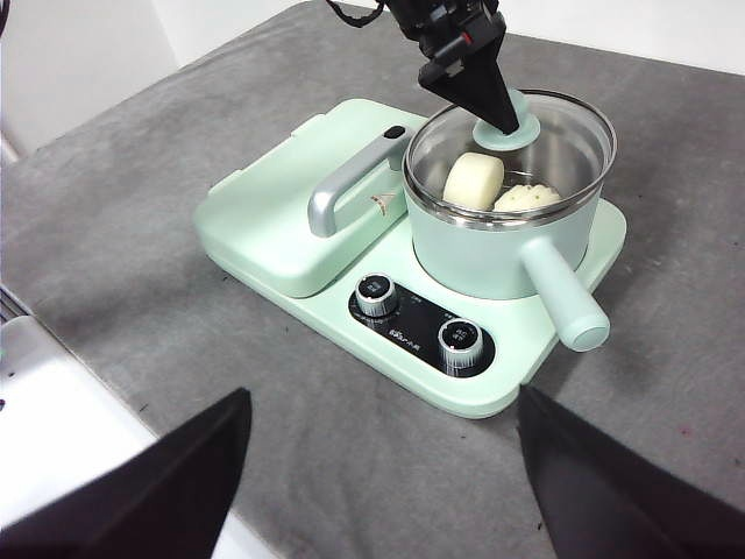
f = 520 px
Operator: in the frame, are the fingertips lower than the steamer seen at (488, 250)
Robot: Yes.
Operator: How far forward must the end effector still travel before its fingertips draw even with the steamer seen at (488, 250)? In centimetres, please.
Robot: 26.2 centimetres.
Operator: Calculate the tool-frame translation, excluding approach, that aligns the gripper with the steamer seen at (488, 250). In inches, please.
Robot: Right 3.1 inches, down 1.9 inches.
